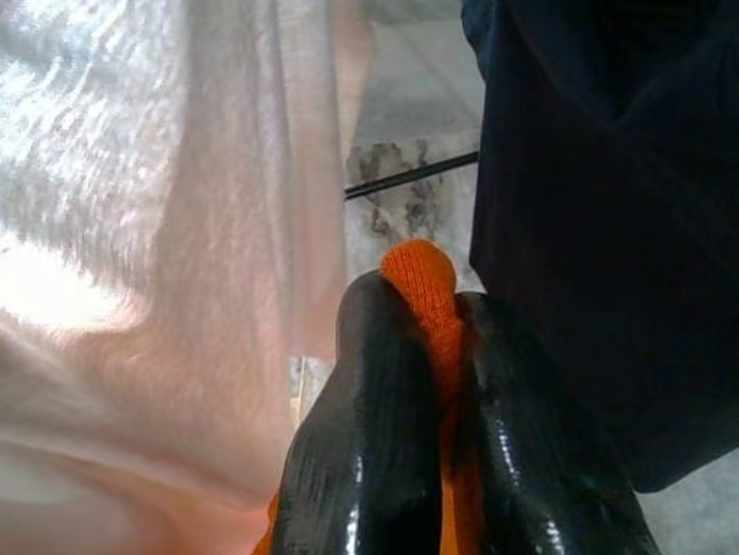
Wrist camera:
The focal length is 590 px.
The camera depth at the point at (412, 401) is 6.5cm.
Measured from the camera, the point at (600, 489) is 5.7cm away.
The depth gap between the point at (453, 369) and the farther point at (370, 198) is 86.1cm.
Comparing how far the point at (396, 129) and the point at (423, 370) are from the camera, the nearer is the point at (423, 370).
